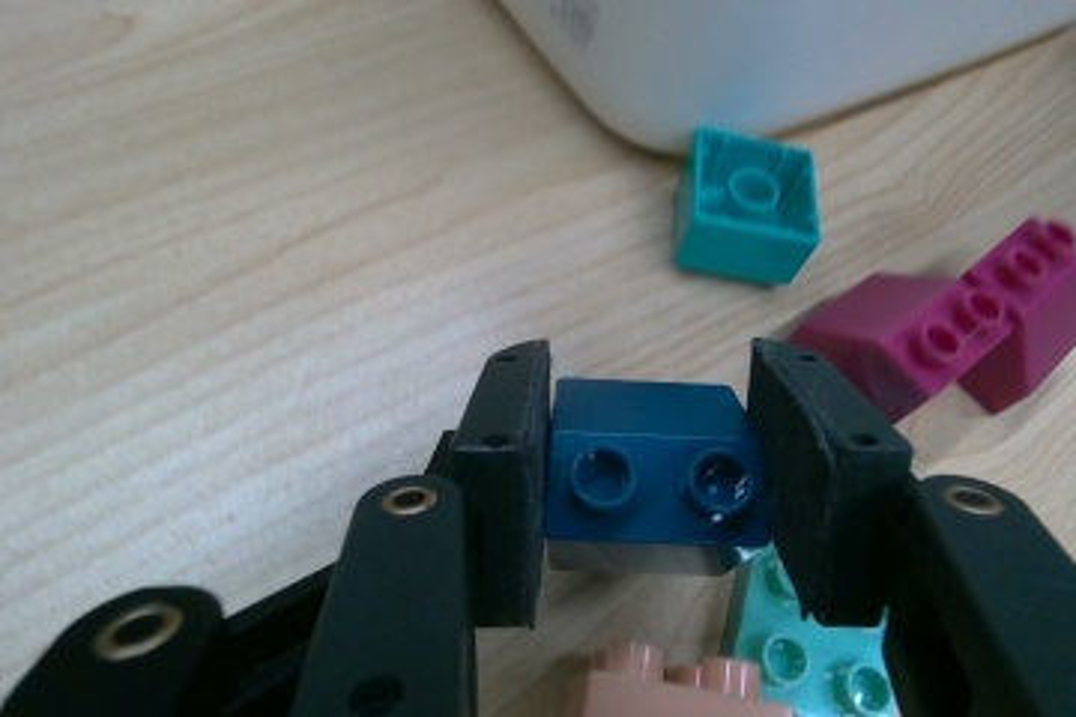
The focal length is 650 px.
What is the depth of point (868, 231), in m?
0.19
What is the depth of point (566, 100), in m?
0.20
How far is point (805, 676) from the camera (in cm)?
11.7
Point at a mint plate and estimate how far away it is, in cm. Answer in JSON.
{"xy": [790, 646], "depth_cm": 12.0}
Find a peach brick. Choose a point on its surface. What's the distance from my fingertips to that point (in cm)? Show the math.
Where the fingertips would meet: pixel (645, 396), depth ~ 11.2 cm
Peach brick: pixel (668, 685), depth ~ 9.5 cm
Ahead = object depth - fingertip depth = 9.5 - 11.2 = -1.7 cm
Right of the fingertips ~ 0.2 cm
Down from the fingertips ~ 4.2 cm
Distance = sqrt(ahead**2 + right**2 + down**2) = sqrt((-1.7)**2 + 0.2**2 + 4.2**2) = 4.5 cm
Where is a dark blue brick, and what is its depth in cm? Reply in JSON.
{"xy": [653, 476], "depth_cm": 9.2}
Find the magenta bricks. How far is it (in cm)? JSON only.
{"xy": [969, 318], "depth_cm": 13.8}
